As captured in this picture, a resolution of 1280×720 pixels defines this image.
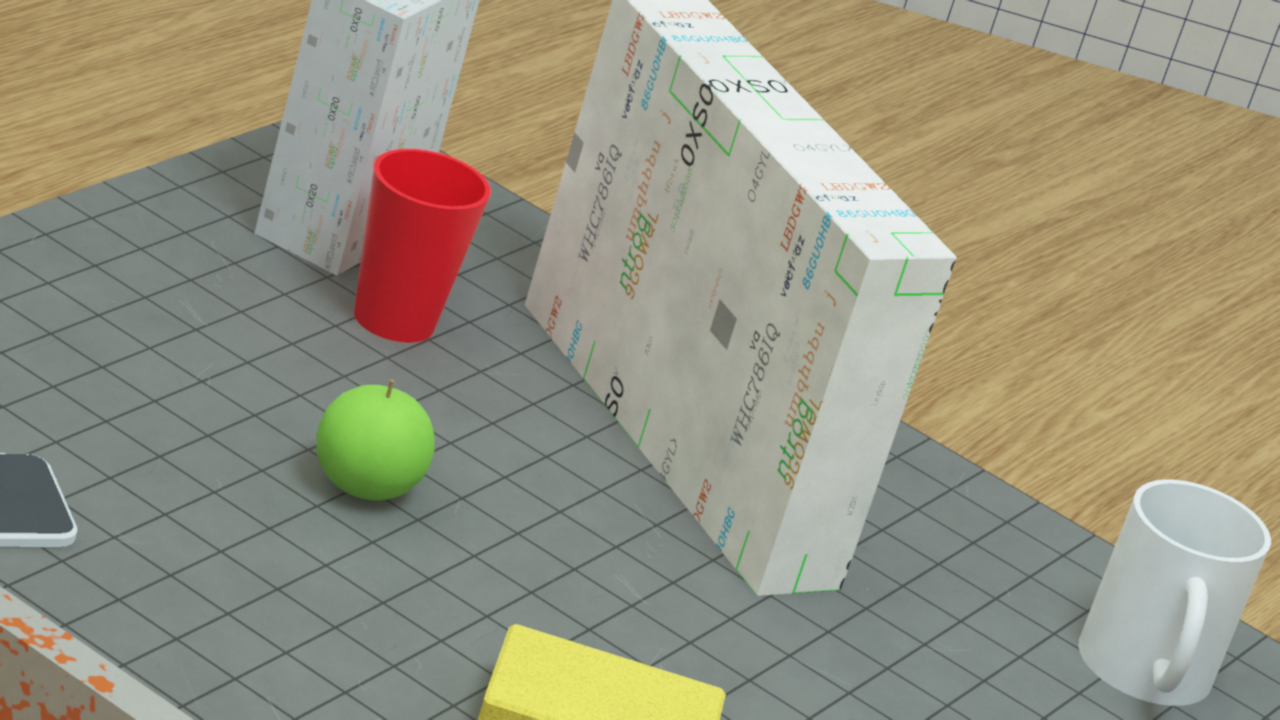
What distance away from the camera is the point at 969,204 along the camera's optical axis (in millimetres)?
4129

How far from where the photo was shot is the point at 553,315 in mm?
2223

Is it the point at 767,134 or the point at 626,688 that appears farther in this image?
the point at 767,134

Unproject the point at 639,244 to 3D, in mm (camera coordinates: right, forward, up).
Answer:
(0, 2137, 64)

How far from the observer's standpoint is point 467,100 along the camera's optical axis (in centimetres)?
402.3

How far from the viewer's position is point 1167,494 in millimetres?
2075

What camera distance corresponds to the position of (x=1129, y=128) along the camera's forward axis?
173.98 inches

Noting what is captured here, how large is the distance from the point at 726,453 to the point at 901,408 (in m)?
0.107

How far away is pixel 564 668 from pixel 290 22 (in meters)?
2.277

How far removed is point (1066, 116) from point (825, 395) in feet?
8.098

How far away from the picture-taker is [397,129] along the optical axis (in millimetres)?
2205

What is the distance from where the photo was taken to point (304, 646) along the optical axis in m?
1.893

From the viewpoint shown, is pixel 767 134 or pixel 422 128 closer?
pixel 767 134

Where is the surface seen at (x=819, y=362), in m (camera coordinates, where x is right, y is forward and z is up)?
(0.093, 1.985, -0.001)

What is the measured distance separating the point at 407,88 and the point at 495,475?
25.1 cm

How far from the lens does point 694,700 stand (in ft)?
6.185

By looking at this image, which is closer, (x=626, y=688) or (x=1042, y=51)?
(x=626, y=688)

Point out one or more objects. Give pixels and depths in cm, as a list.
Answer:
- box (736, 290): 205.2 cm
